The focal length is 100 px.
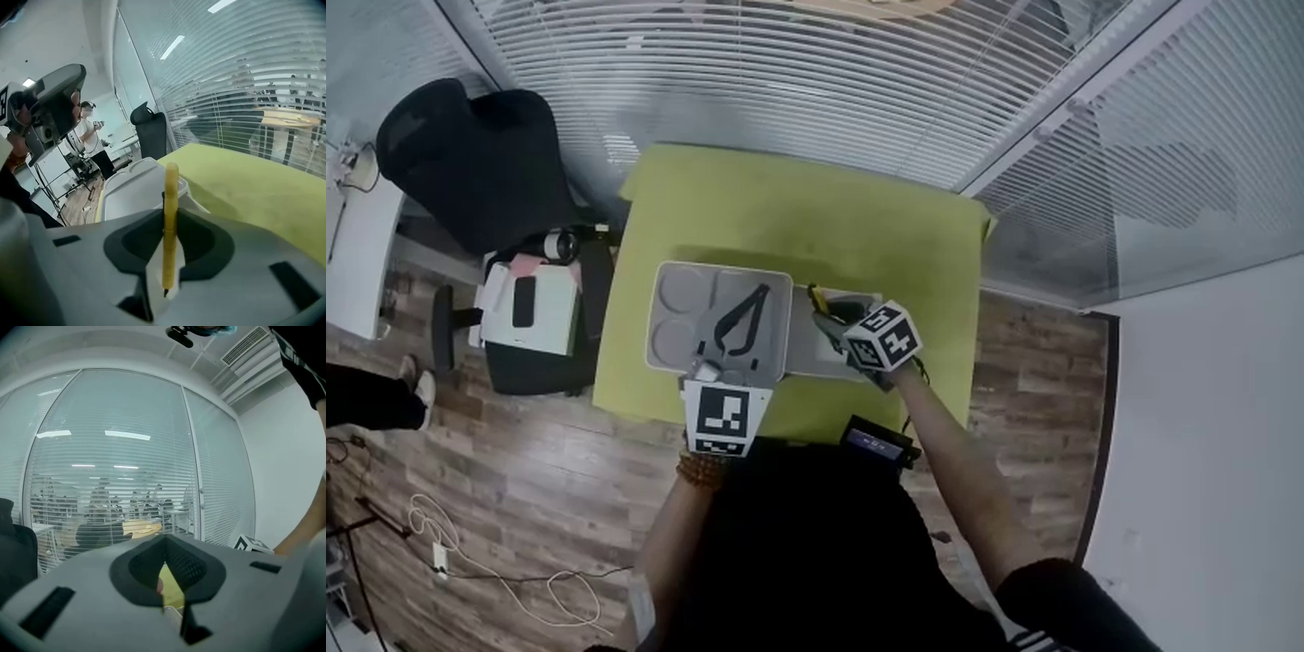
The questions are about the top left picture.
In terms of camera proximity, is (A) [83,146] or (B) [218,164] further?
(A) [83,146]

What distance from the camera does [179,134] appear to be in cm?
71.0

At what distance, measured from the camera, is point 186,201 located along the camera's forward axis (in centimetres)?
16.7

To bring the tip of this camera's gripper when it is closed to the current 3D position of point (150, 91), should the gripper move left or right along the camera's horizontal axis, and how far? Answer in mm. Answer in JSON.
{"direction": "left", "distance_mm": 112}

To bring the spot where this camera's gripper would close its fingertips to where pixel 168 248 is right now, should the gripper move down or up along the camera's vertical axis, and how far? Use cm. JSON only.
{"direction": "down", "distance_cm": 5.0}

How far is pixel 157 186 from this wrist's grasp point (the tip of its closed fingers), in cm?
10.0

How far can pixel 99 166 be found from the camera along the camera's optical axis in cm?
159.1

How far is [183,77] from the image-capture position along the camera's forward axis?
376mm

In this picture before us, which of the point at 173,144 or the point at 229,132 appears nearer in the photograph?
the point at 229,132

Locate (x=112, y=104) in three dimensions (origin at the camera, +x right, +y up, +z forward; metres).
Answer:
(-1.775, 1.994, 2.845)

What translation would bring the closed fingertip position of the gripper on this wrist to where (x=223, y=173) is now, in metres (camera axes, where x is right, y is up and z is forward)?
(0.185, 0.018, 0.155)

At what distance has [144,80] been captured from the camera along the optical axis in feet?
2.168

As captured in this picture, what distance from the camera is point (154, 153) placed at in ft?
2.962

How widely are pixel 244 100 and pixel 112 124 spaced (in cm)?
366.3

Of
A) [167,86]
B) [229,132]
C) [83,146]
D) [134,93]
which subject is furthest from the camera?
[83,146]

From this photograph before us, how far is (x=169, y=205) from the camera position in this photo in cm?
10.3

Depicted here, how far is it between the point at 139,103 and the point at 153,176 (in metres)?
1.150

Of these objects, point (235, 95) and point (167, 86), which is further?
point (167, 86)

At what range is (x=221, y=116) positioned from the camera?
0.335m

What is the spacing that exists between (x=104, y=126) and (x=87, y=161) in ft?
4.546

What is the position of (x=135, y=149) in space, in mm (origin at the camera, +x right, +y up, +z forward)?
(-397, 200, 1385)

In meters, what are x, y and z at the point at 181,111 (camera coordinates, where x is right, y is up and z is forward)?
(0.114, 0.320, 0.549)

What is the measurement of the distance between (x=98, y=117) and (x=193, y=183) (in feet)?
12.368

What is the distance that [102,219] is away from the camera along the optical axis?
0.168 m

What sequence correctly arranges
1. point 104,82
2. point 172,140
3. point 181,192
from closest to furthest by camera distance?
point 181,192, point 172,140, point 104,82

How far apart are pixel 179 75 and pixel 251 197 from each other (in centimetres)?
59.1

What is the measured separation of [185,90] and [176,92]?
88mm
